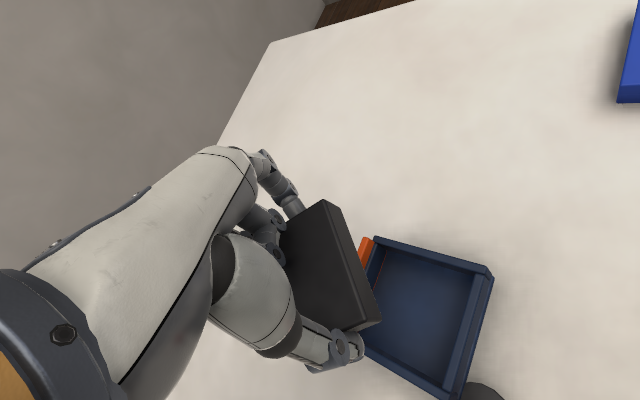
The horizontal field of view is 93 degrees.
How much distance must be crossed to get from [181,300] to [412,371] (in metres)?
0.24

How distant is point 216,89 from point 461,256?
1836 millimetres

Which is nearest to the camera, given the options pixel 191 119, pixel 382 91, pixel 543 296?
pixel 543 296

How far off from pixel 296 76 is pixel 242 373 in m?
0.54

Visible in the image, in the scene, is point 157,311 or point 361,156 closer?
point 157,311

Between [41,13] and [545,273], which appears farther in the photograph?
[41,13]

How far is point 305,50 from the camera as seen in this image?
0.66 m

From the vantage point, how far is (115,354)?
0.06m

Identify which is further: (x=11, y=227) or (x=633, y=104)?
(x=11, y=227)

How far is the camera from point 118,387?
0.200ft

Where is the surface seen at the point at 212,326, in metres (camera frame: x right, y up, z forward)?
(-0.166, -0.195, 0.474)

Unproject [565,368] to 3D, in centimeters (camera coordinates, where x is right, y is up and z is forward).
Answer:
(18.7, -12.9, 23.5)

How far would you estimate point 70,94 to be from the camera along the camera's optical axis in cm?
134.4

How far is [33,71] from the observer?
1.25 meters

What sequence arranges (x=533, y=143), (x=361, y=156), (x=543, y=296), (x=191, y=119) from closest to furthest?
1. (x=543, y=296)
2. (x=533, y=143)
3. (x=361, y=156)
4. (x=191, y=119)

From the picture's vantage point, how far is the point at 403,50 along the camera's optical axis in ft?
1.59

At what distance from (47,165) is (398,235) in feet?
5.27

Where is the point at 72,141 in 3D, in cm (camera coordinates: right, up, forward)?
(-110.7, 26.2, 137.4)

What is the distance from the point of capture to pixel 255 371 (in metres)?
0.40

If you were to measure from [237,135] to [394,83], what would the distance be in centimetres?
36.5

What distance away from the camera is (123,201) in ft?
5.12

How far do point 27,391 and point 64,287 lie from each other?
0.88 inches

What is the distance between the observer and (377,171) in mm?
415
